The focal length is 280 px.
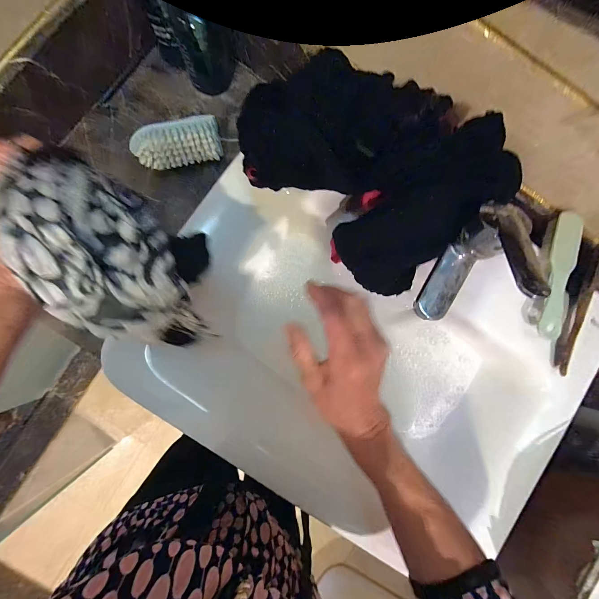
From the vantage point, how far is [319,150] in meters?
0.29

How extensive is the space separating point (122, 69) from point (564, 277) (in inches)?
24.61

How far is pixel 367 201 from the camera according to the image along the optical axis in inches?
12.03

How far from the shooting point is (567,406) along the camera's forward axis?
34.1 centimetres

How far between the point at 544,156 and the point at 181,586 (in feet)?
1.65

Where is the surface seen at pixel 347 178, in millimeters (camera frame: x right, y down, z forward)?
(52, -131, 301)

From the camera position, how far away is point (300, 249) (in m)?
0.41

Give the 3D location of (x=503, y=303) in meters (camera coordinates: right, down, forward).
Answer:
(0.264, 0.005, 0.362)

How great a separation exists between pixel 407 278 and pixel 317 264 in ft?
0.47

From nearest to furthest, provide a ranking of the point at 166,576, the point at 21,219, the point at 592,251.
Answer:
the point at 21,219 < the point at 166,576 < the point at 592,251

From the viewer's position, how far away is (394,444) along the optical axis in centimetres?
23.7

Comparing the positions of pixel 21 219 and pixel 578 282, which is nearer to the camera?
pixel 21 219

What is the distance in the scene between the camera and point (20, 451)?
867 mm

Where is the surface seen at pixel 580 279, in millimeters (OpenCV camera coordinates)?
(330, -23, 328)

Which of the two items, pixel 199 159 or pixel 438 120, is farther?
pixel 199 159

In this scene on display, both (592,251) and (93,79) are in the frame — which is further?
(93,79)

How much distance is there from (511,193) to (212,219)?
30.2 cm

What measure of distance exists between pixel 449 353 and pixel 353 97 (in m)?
0.35

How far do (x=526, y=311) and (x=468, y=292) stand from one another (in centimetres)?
6.7

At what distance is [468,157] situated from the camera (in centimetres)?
26.2

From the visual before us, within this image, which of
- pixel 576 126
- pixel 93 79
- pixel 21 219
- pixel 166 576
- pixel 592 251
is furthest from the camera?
pixel 93 79

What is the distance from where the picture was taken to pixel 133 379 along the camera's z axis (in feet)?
1.03

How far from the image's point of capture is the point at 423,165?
0.28 m
